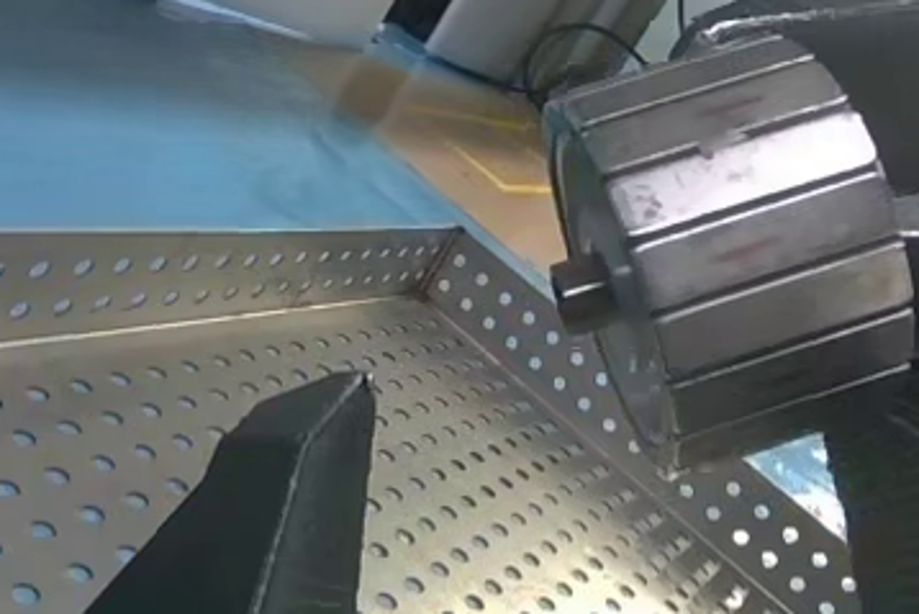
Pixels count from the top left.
Input: Give me the width of the metal roller near <738, 281>, please. Answer in centimetres. No need to be exact.
Output: 3cm
Input: Where along the depth axis is the metal roller near <738, 281>, counting from the camera? Answer in centimetres. No need to be exact.
Output: 8cm
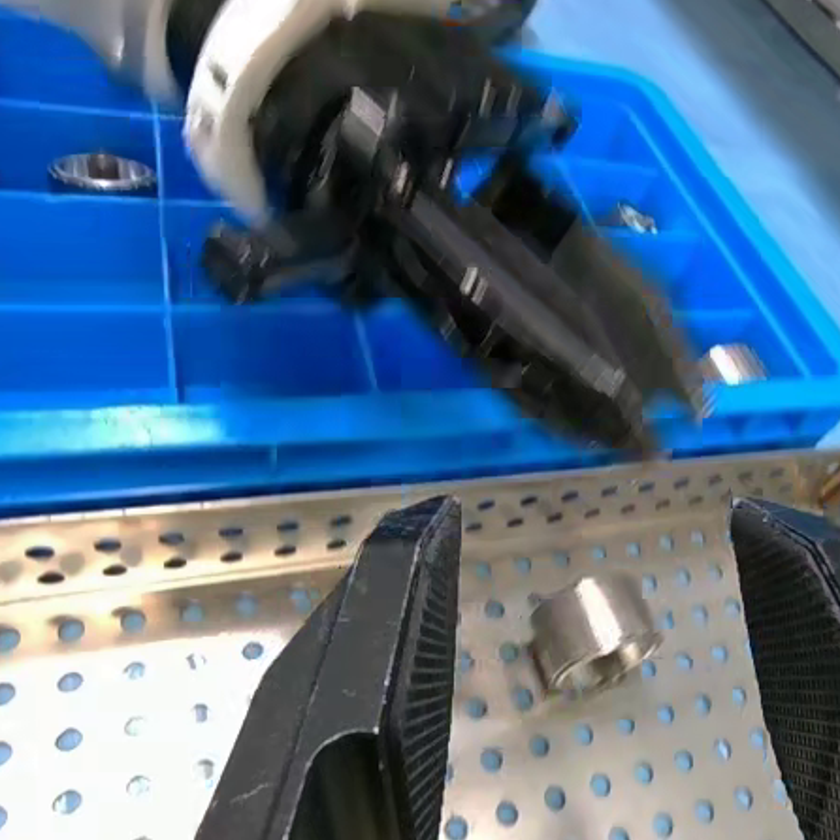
Input: Give me the width of the shiny silver roller near <594, 628>, please. Answer in centimetres. No need to be exact.
Output: 4cm
Input: Where along the depth axis is the shiny silver roller near <594, 628>, counting from the camera? Answer in centimetres. No need to be exact.
Output: 21cm
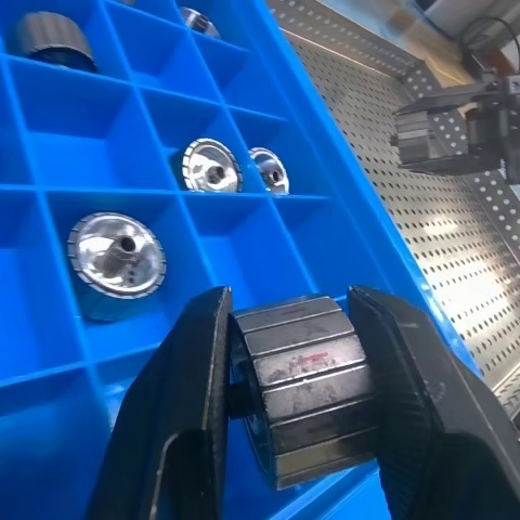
Input: Where along the depth axis is the bright blue compartment tray, counting from the camera? Answer in centimetres. No need to be exact.
Output: 11cm
